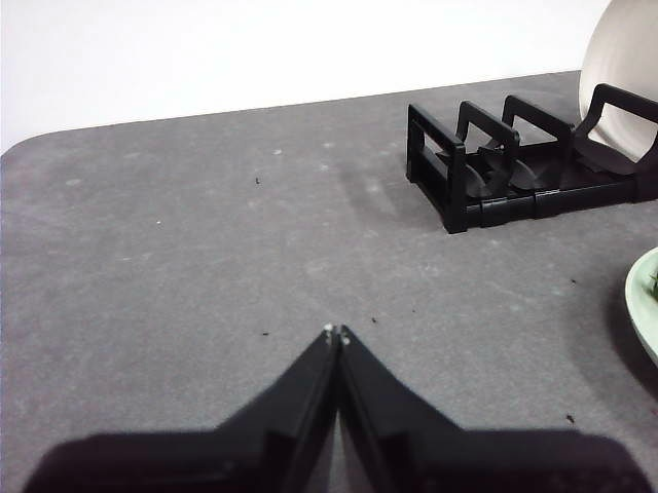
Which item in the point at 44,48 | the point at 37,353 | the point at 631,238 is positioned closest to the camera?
the point at 37,353

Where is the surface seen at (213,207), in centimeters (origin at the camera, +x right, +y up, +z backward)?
(-12.2, 3.9, -46.1)

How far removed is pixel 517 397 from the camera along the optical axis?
0.257 m

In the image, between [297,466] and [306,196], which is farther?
[306,196]

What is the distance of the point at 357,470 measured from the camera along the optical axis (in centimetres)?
9.4

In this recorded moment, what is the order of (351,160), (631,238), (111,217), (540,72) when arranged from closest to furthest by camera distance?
(631,238) → (111,217) → (351,160) → (540,72)

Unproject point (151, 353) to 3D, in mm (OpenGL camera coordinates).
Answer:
(-119, -69, -301)

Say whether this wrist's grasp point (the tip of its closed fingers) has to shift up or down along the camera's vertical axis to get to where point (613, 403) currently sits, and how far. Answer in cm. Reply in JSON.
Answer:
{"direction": "down", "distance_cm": 5.4}

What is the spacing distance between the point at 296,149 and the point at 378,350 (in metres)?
0.350

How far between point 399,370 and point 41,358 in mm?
229

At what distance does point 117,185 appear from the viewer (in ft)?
1.709

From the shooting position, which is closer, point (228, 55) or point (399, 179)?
point (399, 179)

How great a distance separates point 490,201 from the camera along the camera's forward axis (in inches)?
15.53

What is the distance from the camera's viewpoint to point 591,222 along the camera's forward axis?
0.396 m

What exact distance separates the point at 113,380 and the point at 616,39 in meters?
0.546

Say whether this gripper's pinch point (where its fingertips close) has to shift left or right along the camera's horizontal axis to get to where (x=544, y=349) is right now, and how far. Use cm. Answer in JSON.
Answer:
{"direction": "right", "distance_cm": 12.5}

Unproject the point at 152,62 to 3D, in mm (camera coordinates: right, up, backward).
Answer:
(-265, 267, -677)

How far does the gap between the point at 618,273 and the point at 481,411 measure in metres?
0.167

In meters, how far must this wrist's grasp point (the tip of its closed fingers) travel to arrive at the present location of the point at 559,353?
0.208

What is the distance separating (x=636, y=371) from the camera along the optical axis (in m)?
0.266

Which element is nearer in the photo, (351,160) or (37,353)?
(37,353)

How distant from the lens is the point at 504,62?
783 mm

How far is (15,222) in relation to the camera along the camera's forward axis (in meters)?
0.462

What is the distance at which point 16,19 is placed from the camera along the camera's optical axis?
2.024ft

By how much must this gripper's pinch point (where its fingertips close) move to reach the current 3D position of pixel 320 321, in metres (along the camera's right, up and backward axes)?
(-0.012, -0.021, -0.193)

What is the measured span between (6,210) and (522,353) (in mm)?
511

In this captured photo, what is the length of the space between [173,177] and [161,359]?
11.40 inches
